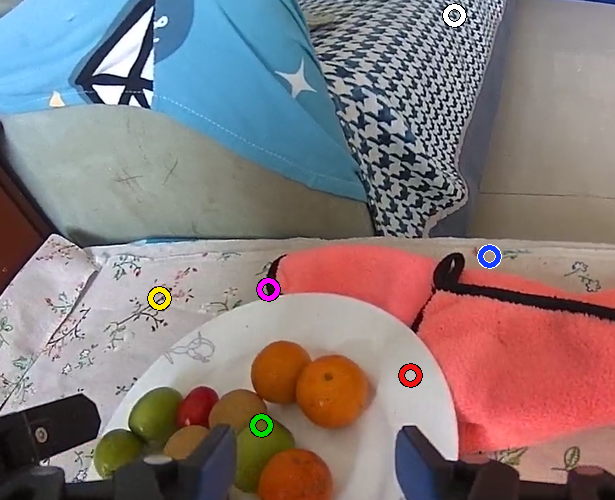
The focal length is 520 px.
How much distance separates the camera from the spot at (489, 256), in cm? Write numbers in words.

Thirty centimetres

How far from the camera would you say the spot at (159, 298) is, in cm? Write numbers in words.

Thirty-nine centimetres

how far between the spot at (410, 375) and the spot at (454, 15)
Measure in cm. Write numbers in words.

Sixty-two centimetres

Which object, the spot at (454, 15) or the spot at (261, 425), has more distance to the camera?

The spot at (454, 15)

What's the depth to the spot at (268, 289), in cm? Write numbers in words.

Thirty-one centimetres

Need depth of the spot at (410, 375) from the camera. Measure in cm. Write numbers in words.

Twenty-three centimetres

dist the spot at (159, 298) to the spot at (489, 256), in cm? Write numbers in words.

Twenty-four centimetres

